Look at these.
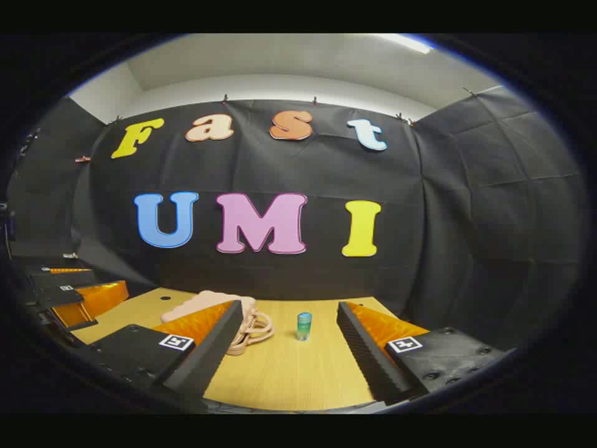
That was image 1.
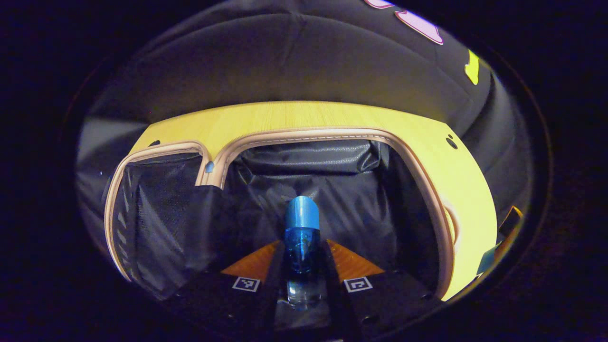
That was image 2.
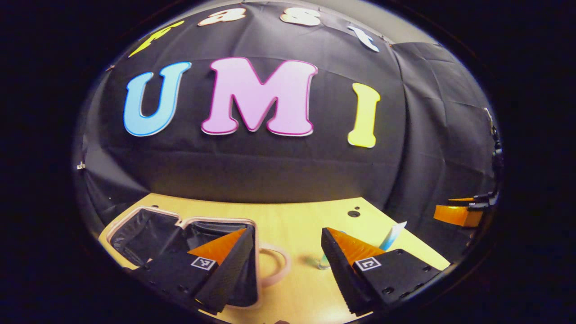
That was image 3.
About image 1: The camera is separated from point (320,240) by 76.1 centimetres.
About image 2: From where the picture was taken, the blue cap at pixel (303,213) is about 15.1 centimetres away.
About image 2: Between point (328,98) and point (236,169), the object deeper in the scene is point (328,98).
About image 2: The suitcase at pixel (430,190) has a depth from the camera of 12.9 centimetres.
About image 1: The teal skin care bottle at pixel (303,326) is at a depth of 45.7 centimetres.
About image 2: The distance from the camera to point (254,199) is 17.2 centimetres.
